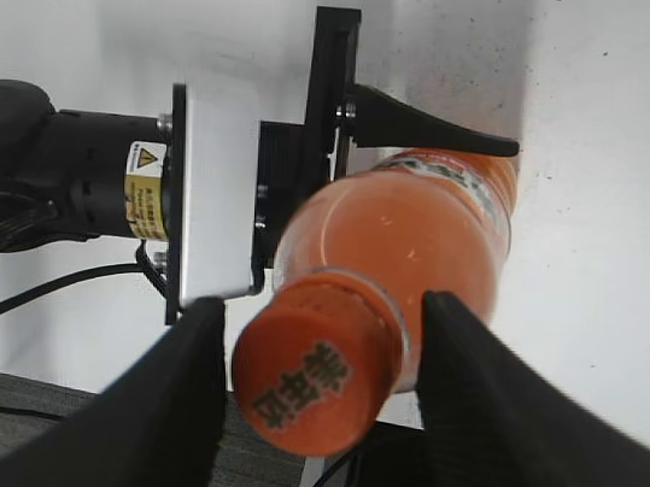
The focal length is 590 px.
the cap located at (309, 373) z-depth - 10 cm
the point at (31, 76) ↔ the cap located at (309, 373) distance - 40 cm
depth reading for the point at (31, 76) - 42 cm
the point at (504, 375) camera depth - 9 cm
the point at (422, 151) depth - 25 cm
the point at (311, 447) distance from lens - 11 cm
